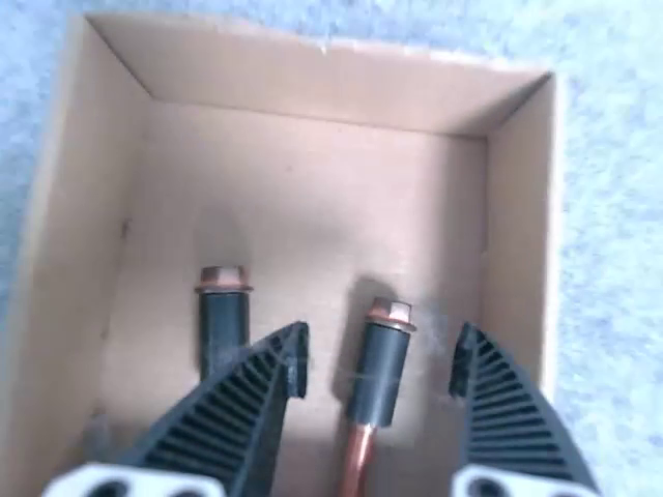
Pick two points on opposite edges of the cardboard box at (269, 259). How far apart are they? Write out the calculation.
Physical span ≈ 15.4 cm
Opposite edges: (22, 253), (556, 268)
Span in the image = √((556 - 22)² + (268 - 253)²) = 534 px
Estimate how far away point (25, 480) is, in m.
0.132
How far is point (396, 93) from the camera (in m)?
0.171
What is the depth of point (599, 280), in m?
0.196
